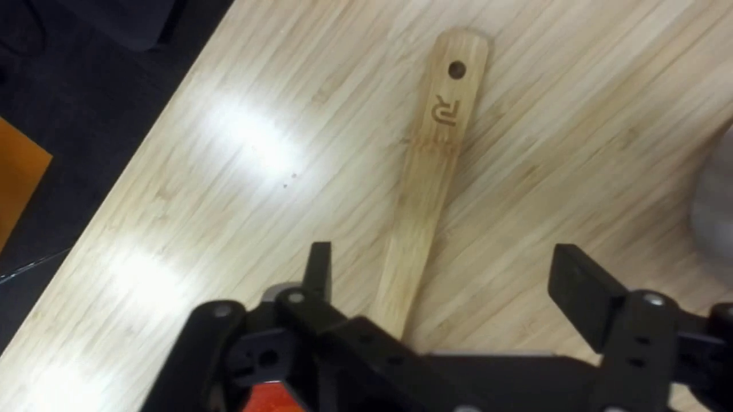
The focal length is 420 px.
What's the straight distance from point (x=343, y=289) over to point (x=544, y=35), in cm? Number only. 16.0
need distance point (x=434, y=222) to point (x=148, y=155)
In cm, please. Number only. 15.1
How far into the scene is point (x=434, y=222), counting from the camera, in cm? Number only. 20.7
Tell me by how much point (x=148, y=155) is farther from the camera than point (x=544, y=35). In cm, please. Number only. 3.6
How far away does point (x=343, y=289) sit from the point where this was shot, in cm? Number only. 23.5
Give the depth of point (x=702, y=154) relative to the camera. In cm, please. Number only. 19.2
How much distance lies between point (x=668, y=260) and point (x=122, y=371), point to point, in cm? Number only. 32.4
